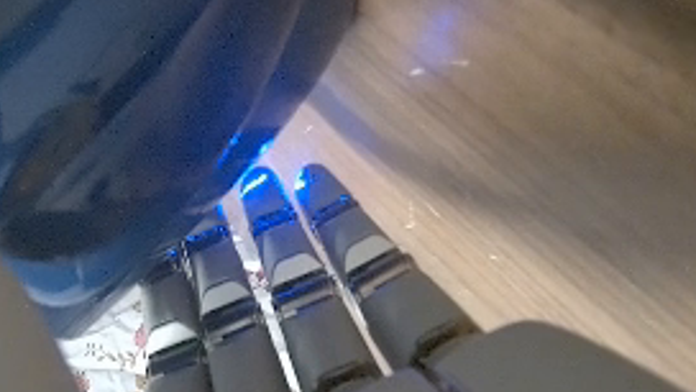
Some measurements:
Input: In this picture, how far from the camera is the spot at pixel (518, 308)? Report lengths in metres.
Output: Somewhere near 0.188 metres.
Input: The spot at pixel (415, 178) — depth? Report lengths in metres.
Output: It's 0.190 metres away.
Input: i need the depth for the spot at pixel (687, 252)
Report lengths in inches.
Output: I'd estimate 4.6 inches.
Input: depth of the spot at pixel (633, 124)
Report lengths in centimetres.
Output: 11.0 centimetres, roughly.
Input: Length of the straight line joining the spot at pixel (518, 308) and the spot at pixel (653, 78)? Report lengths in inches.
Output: Estimated: 3.9 inches.
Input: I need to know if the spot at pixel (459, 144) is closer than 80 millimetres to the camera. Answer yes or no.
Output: no
